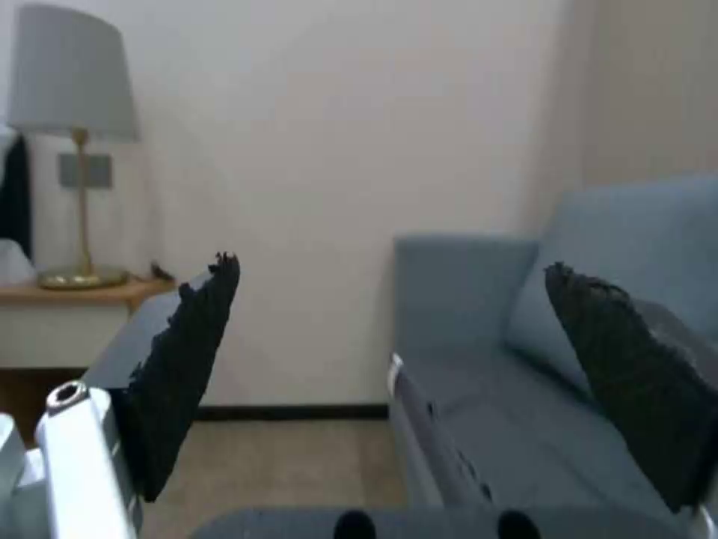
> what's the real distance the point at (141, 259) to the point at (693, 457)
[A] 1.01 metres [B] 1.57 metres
[B]
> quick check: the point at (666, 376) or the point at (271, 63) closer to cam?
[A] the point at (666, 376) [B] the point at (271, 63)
[A]
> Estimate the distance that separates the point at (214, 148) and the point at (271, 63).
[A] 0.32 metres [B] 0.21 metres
[A]
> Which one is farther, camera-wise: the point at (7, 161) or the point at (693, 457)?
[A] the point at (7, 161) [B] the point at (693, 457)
[A]
